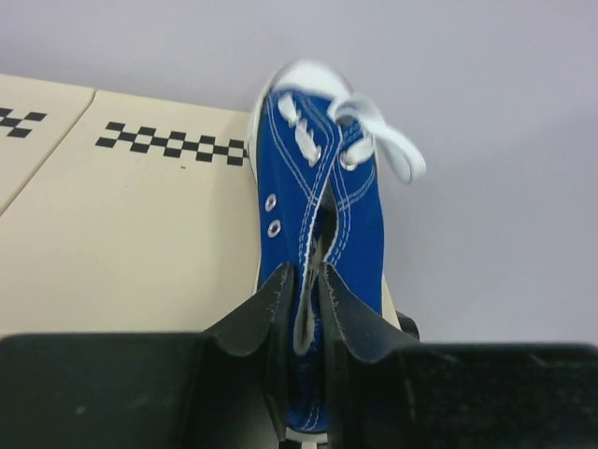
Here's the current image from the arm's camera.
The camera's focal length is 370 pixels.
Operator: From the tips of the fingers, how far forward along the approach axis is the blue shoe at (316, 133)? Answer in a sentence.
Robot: The blue shoe at (316, 133) lies ahead of the gripper tips, along the gripper axis, by 6.8 centimeters.
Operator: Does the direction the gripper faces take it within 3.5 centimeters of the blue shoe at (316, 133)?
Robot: Yes
